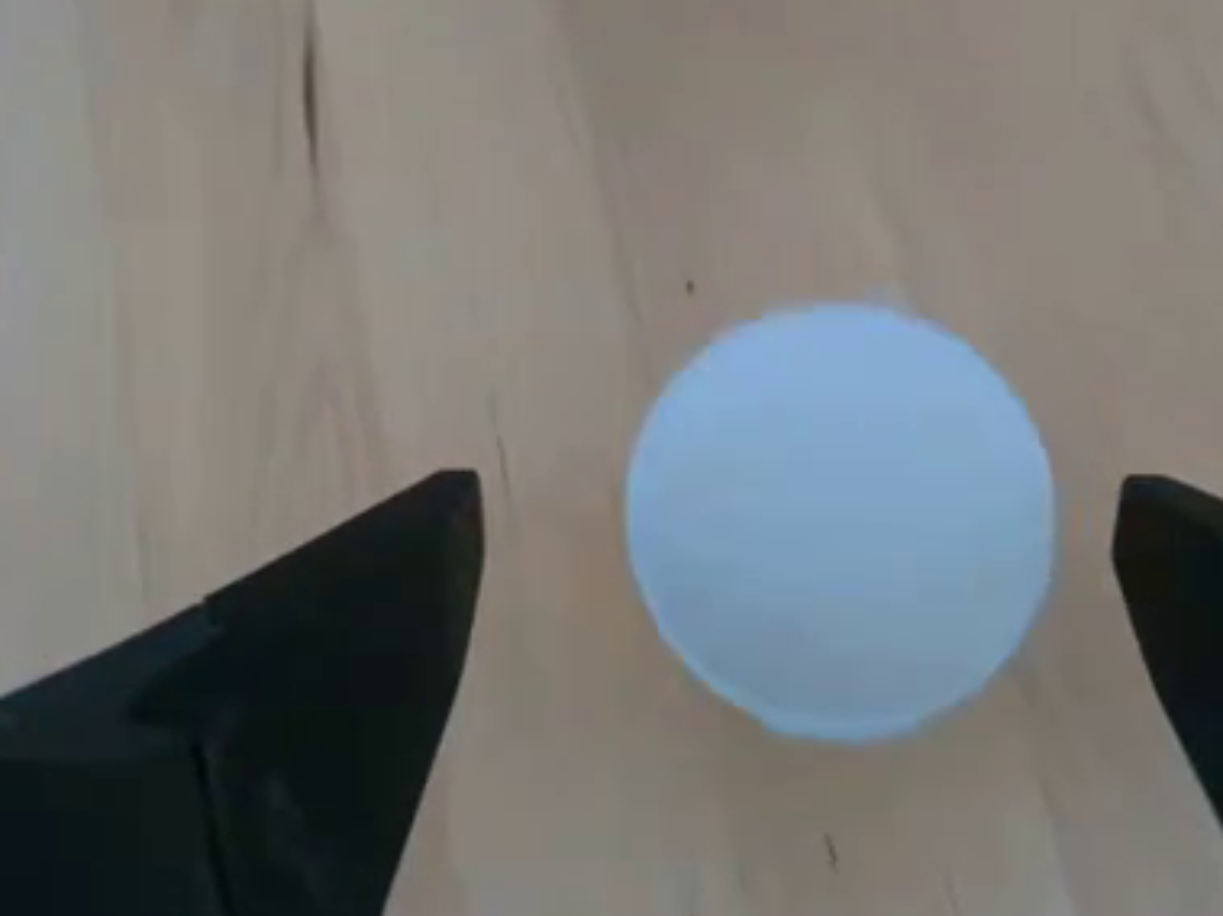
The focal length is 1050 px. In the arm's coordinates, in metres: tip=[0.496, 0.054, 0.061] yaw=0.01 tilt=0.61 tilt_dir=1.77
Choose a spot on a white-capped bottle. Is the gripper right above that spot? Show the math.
White-capped bottle: at (840, 520)
Where the gripper would land: (805, 529)
Offset right in the picture ≈ 0.004 m
Offset up in the picture ≈ 0.001 m
Picture right, in the arm's axes = (cos(yaw), sin(yaw)) = (cos(0.01), sin(0.01)) = (1.000, 0.010)
Picture up, in the arm's axes = (-sin(yaw), cos(yaw)) = (-0.010, 1.000)
Move = offset right × picture right + offset up × picture up = 0.004 × (1.000, 0.010) + 0.001 × (-0.010, 1.000) = (0.004, 0.001) m
Target = tip + move = (0.496, 0.054) + (0.004, 0.001) = (0.500, 0.055) m
Distance to move = √(0.004² + 0.001²) = 0.004 m
Lined up (within 0.02 m)? 0.004 < 0.02, so yes
